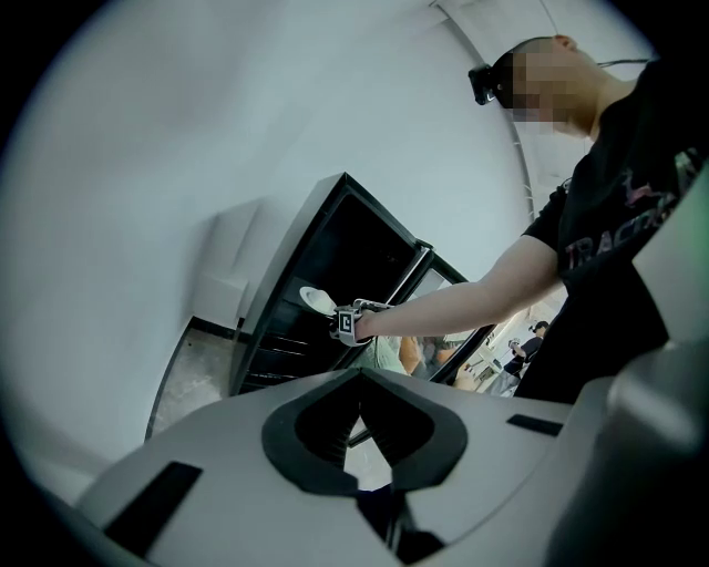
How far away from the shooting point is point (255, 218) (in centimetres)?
70.2

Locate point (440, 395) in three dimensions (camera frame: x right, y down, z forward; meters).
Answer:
(0.039, 0.051, 0.064)

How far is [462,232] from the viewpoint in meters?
1.270

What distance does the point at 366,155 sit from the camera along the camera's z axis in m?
0.757

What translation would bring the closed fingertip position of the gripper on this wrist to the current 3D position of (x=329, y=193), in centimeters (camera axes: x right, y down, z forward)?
(-7.0, -27.3, 25.6)

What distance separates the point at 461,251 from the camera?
1381 millimetres

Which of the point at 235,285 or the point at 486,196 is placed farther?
the point at 486,196

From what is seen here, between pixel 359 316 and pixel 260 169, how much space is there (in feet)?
2.536

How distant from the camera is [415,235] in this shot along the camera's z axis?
1125mm

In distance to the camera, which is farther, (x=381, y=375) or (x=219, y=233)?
(x=219, y=233)

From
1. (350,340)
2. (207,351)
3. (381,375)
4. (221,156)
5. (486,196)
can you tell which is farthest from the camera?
(486,196)

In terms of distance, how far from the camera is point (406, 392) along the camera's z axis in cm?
7.0

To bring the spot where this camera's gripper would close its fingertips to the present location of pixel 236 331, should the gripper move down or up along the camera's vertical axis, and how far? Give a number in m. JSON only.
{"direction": "down", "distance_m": 0.222}

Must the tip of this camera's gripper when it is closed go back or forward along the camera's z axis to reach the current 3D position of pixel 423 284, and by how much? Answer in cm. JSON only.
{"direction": "forward", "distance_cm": 43.5}

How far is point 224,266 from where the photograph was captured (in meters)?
0.728

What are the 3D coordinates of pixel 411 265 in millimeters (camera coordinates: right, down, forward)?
(183, -66, 530)

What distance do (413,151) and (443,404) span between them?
47.07 inches

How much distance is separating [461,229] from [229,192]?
1.613 meters

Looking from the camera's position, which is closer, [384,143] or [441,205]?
[384,143]

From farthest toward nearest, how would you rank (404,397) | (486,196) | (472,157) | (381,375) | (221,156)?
1. (486,196)
2. (472,157)
3. (221,156)
4. (381,375)
5. (404,397)

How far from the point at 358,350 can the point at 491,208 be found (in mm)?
1758

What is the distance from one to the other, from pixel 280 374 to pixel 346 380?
0.925 meters

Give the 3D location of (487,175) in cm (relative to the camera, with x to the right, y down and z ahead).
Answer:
(116.0, -96.5, 107.9)

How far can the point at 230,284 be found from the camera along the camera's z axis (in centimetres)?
76.0

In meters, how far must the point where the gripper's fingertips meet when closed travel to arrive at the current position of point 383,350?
0.724

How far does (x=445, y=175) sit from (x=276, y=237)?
1.179m

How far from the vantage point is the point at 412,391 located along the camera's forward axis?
2.77 inches
